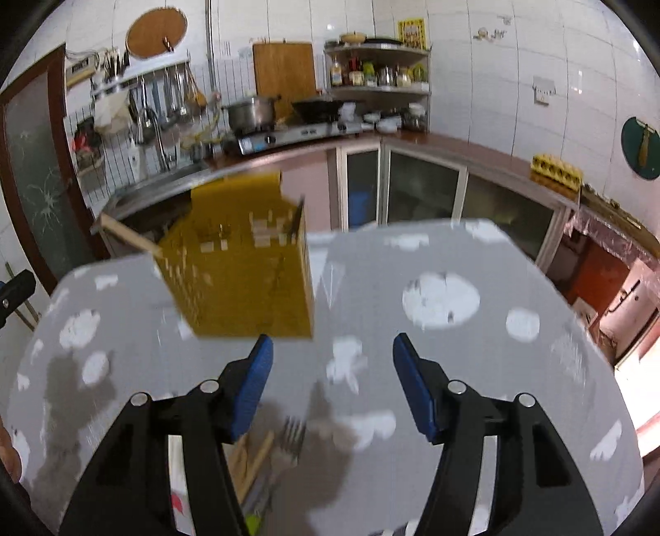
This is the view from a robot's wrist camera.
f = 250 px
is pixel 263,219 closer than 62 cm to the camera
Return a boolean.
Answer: True
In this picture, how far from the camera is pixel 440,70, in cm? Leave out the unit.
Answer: 121.4
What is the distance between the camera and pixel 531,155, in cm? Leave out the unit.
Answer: 104.5
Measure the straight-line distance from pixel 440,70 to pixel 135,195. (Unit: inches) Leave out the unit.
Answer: 77.0
